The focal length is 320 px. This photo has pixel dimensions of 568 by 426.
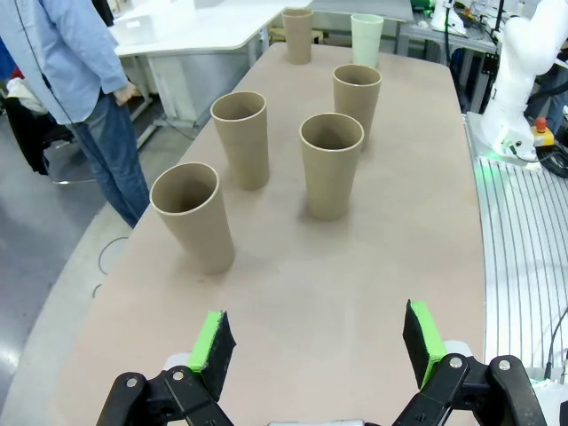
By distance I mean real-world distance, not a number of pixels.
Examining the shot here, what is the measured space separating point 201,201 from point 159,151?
6.362 ft

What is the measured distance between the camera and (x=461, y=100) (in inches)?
84.46

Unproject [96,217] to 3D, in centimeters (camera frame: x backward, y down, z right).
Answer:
(-180.7, -0.2, -119.4)

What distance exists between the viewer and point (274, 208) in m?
0.555

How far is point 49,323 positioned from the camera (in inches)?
53.32

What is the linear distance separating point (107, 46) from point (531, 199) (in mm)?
1332

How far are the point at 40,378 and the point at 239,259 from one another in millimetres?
1554

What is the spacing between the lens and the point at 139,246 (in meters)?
0.520

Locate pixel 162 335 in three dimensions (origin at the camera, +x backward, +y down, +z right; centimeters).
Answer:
(-42.1, 16.8, -17.5)

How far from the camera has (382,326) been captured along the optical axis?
41.2 cm

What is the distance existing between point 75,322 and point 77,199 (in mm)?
947

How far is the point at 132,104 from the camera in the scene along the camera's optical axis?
258.7cm

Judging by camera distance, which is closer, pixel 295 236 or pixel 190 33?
pixel 295 236

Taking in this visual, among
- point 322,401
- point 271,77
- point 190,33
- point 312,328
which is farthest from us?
point 190,33

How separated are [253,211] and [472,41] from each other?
73.69 inches

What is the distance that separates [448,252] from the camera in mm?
474

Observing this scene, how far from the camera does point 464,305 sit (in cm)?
41.5

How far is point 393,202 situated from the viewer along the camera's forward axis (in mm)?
544

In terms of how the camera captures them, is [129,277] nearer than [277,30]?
Yes

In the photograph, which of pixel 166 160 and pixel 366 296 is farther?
pixel 166 160

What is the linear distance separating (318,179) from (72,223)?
1.961 meters

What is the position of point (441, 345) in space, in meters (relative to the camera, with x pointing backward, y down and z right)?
(-0.090, 0.041, 0.051)

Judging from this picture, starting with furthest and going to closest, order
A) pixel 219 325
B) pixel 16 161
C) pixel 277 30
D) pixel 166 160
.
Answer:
1. pixel 277 30
2. pixel 16 161
3. pixel 166 160
4. pixel 219 325
